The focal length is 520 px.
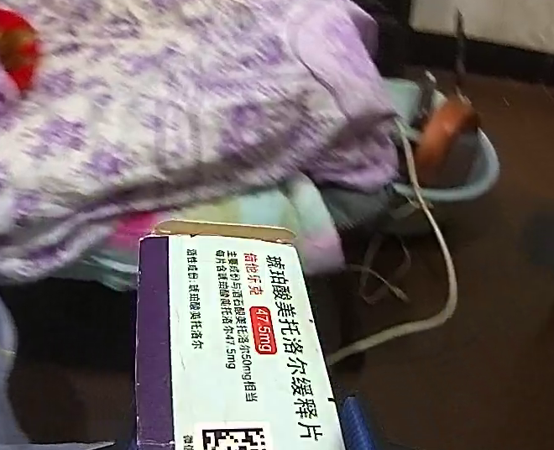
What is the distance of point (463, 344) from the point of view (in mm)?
788

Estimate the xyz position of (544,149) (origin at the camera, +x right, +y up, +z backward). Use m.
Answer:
(0.707, 0.213, -1.236)

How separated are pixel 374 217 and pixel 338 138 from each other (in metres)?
0.09

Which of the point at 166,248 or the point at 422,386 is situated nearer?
the point at 166,248

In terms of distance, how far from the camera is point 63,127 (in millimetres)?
527

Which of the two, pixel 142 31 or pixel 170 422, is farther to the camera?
pixel 142 31

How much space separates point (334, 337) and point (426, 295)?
19.3 cm

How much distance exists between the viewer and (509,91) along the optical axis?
1454 mm

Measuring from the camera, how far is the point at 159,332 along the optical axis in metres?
0.12

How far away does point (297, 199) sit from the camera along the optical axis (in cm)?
52.7

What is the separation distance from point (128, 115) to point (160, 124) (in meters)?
0.04

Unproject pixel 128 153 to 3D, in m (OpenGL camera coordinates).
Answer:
(-0.142, 0.071, -0.481)

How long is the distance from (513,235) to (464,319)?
27.1 centimetres

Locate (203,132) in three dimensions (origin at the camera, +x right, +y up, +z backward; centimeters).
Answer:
(-6.8, 8.8, -47.9)

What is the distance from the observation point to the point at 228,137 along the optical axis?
0.48 meters

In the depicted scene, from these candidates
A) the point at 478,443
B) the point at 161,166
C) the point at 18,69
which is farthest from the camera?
the point at 18,69

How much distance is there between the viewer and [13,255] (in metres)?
0.51

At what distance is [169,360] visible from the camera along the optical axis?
11.1cm

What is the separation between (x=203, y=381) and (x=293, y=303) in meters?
0.03

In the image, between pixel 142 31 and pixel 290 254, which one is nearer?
pixel 290 254

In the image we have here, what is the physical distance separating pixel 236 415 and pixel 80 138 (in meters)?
0.47

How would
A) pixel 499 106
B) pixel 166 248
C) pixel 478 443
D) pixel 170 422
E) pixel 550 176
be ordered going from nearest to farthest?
1. pixel 170 422
2. pixel 166 248
3. pixel 478 443
4. pixel 550 176
5. pixel 499 106

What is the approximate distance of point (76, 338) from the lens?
761mm
